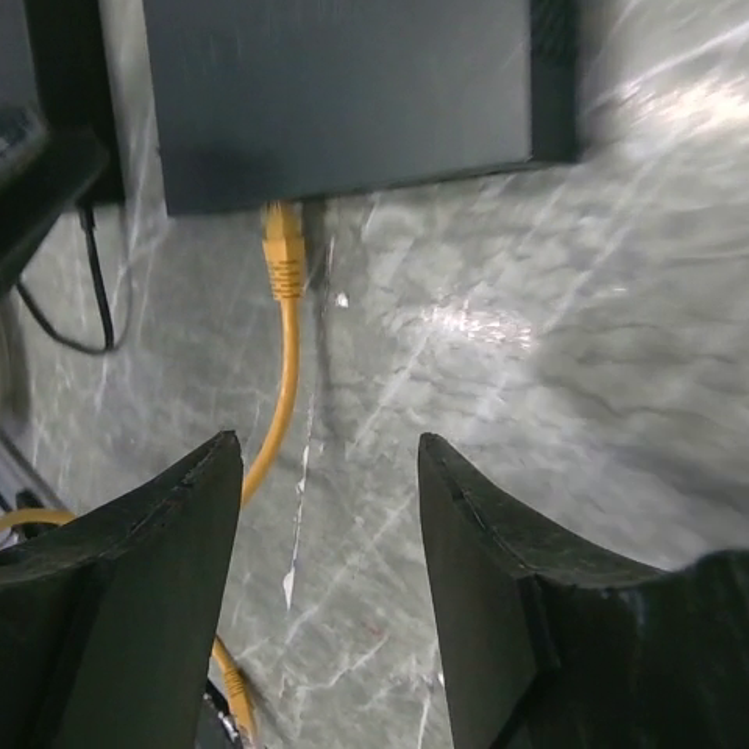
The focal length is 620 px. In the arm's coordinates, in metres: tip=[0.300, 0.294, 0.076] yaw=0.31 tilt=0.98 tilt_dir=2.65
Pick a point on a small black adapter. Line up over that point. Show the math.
Small black adapter: at (47, 42)
Spot straight below the gripper: (471, 401)
Offset right in the picture: about -0.218 m
Offset up in the picture: about 0.136 m
Picture right, in the arm's axes = (cos(yaw), sin(yaw)) = (cos(0.31), sin(0.31)) = (0.952, 0.305)
Picture up, in the arm's axes = (-sin(yaw), cos(yaw)) = (-0.305, 0.952)
Move = offset right * picture right + offset up * picture up = -0.218 * (0.952, 0.305) + 0.136 * (-0.305, 0.952) = (-0.249, 0.063) m
New position = tip + move = (0.300, 0.294) + (-0.249, 0.063) = (0.051, 0.357) m
Distance to move = sqrt((-0.249)^2 + 0.063^2) = 0.257 m
Lined up already (within 0.02 m)? 0.257 >= 0.02, so no
